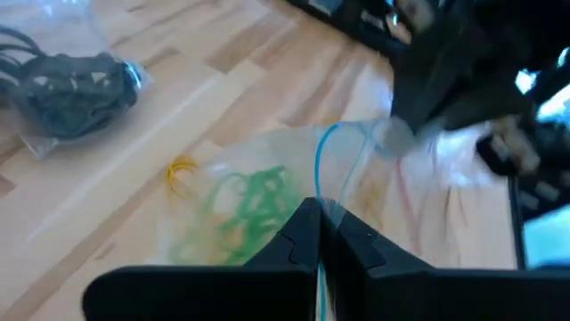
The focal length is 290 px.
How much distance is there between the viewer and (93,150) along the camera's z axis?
275mm

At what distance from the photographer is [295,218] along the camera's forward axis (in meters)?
0.086

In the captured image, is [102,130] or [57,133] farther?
[102,130]

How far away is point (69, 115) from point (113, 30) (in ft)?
0.634

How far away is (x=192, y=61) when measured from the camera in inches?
15.32

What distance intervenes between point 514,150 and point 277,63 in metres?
0.334

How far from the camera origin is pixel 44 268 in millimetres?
212

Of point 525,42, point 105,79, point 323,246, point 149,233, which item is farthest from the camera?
point 105,79

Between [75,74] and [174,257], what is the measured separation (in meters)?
0.186

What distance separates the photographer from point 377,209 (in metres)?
0.339

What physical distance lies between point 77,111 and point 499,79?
31.8 cm

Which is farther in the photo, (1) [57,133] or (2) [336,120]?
(2) [336,120]

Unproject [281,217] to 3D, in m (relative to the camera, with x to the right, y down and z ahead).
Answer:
(-0.006, 0.055, 0.297)

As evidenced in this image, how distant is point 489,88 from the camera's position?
6.48 inches

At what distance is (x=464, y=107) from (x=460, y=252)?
24.5 centimetres

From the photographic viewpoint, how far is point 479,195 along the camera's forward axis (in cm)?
41.0

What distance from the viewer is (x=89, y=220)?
0.786 feet

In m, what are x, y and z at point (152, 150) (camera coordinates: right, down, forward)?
(-0.139, -0.013, 0.295)

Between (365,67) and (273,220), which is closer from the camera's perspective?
(273,220)

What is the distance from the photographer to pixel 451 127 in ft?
0.582

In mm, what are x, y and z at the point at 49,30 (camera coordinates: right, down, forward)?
(-232, -129, 278)

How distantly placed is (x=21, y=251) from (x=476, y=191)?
1.685ft

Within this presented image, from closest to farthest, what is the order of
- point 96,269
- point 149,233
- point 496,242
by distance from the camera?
1. point 96,269
2. point 149,233
3. point 496,242
